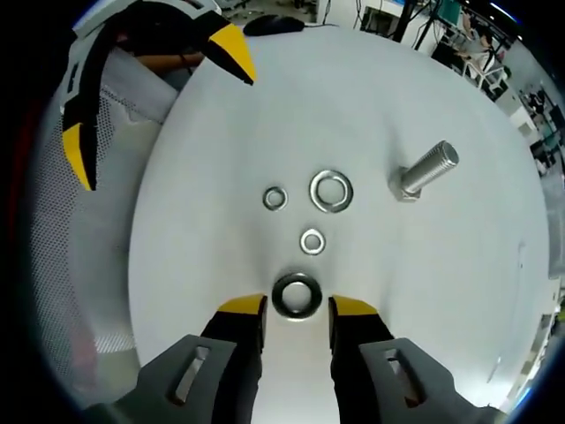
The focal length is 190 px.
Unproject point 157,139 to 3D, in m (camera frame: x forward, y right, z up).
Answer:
(0.161, -0.149, 0.086)

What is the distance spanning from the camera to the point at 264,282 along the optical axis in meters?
0.129

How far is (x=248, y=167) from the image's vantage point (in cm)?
14.9

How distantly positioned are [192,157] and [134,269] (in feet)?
0.406

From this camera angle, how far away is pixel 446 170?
9.0 centimetres

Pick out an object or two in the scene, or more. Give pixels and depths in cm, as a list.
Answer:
- large upright bolt [423, 170]: 10.5 cm
- large washer [331, 191]: 14.4 cm

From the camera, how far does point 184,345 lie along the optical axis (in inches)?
1.96

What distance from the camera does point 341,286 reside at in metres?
0.128

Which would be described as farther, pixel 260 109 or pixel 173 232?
pixel 260 109

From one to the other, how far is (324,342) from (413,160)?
184 mm

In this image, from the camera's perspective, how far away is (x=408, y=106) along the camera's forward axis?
0.561 ft

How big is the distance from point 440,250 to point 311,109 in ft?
0.609

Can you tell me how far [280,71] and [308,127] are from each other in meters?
0.101

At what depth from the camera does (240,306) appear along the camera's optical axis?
3.34 inches

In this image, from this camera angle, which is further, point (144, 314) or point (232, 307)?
point (144, 314)

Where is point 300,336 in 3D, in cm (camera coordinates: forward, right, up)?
(11.9, 0.8, -9.1)

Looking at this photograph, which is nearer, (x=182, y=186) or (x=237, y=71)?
(x=237, y=71)

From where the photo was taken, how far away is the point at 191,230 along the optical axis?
0.138 meters
